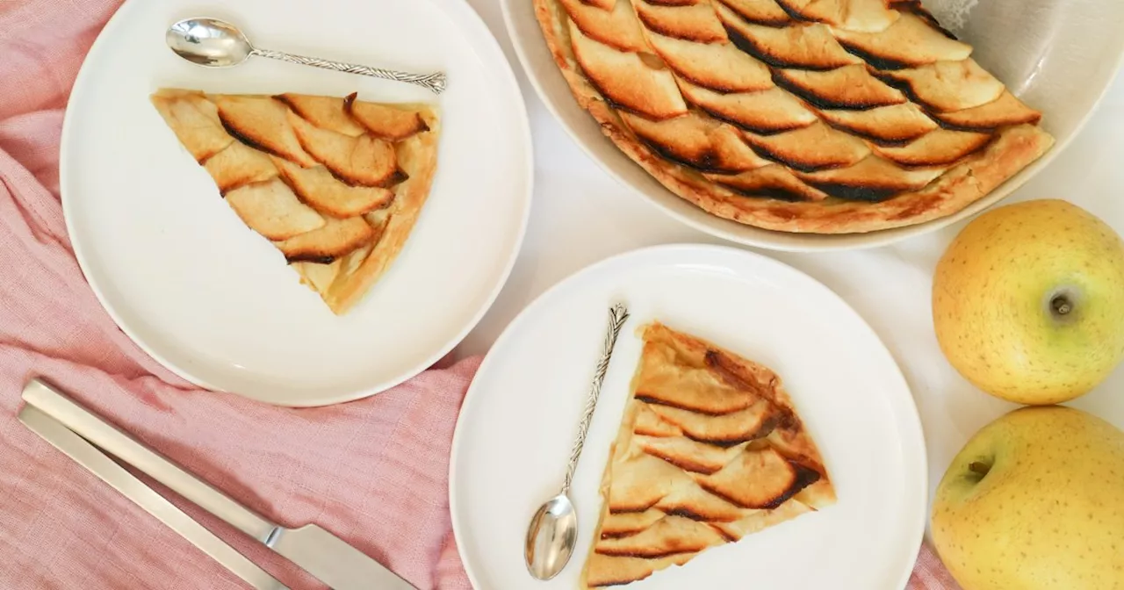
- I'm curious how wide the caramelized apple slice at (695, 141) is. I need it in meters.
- 0.019 meters.
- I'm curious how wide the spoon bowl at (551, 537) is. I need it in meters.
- 0.021 meters.
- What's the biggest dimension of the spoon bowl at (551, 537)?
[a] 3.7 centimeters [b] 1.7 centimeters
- [a] 3.7 centimeters
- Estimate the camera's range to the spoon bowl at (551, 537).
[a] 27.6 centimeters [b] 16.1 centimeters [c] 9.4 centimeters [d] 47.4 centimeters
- [d] 47.4 centimeters
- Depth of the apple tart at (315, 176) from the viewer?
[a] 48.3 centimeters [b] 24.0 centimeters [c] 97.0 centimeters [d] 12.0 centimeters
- [a] 48.3 centimeters
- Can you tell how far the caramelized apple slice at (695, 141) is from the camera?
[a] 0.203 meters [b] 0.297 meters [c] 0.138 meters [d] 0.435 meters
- [d] 0.435 meters
